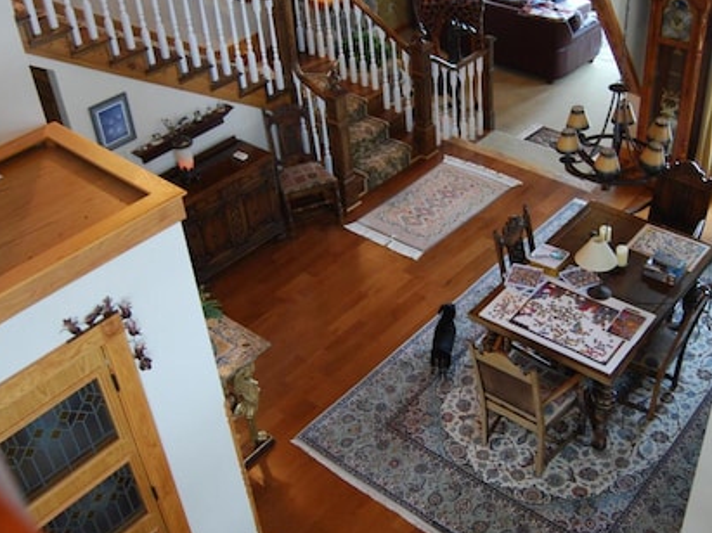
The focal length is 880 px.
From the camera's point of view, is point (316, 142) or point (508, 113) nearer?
point (316, 142)

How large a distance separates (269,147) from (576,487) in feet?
13.5

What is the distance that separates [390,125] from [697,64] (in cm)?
292

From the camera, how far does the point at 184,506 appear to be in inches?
181

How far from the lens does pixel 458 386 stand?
6.24 meters

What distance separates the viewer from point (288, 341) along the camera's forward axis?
6758mm

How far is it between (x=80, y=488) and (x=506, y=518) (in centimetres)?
257

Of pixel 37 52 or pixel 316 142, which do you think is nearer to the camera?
pixel 37 52

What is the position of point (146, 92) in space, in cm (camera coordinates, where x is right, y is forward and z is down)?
(-159, 684, -133)

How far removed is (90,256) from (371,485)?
2.81 m

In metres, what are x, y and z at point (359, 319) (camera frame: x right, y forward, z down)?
(0.03, 6.89, 0.41)

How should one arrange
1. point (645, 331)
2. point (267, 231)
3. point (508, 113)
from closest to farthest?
point (645, 331) < point (267, 231) < point (508, 113)

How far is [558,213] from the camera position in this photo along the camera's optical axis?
778cm

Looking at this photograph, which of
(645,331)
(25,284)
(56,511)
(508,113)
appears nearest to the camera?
(25,284)

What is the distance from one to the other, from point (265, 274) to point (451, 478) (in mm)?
2588

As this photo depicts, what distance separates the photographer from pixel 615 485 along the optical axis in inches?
215

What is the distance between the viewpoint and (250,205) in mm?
7404

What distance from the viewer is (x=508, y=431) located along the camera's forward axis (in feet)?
19.3

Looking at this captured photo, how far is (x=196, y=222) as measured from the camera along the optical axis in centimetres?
702

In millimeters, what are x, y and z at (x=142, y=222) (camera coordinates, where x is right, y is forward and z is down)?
(-852, 3616, -179)

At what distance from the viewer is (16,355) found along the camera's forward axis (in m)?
3.47

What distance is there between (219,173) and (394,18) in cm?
501

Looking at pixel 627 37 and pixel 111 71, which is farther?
pixel 627 37
